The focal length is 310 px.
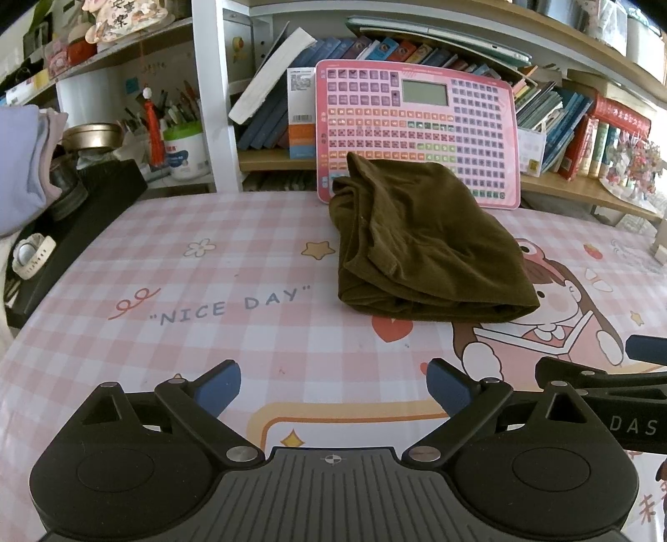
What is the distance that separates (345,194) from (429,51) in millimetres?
306

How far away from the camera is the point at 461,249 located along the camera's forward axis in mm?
259

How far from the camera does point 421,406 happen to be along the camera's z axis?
7.67 inches

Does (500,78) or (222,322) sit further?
(500,78)

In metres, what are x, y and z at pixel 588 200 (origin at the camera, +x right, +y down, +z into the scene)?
(0.480, -0.166, 0.426)

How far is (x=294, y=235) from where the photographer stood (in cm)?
35.4

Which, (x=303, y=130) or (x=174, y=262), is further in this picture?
(x=303, y=130)

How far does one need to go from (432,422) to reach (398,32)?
1.563ft

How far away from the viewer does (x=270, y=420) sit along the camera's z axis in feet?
0.616

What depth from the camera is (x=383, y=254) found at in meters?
0.225

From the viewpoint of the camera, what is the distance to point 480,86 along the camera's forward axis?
1.204ft

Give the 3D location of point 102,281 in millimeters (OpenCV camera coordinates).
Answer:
(-276, -7, 295)

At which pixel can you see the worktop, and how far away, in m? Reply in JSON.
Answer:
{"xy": [258, 333], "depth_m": 0.244}

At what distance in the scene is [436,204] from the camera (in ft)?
0.961

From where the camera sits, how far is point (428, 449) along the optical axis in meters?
0.061

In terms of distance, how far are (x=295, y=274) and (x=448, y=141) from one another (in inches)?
11.59

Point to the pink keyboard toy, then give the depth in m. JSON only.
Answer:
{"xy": [417, 125], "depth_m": 0.384}

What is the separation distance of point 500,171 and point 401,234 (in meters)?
0.267

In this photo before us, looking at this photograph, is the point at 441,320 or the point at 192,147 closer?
the point at 441,320
